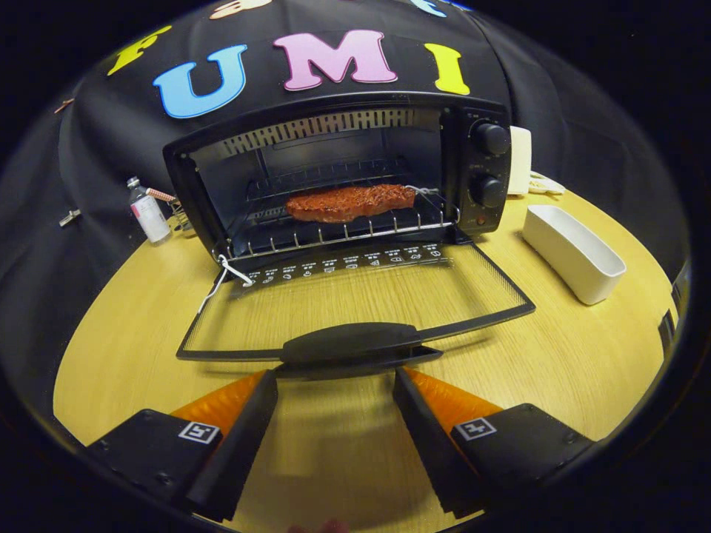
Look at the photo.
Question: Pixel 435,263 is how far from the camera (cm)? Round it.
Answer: Estimated at 24 centimetres.

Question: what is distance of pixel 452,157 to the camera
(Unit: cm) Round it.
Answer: Approximately 19 centimetres.

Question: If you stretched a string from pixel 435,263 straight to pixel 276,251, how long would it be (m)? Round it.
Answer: Close to 0.16 metres.

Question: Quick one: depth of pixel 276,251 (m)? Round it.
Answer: It's 0.24 metres away.

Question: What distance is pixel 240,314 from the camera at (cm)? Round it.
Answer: The camera is 21 centimetres from pixel 240,314.

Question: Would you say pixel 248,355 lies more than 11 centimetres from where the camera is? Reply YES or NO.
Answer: YES.

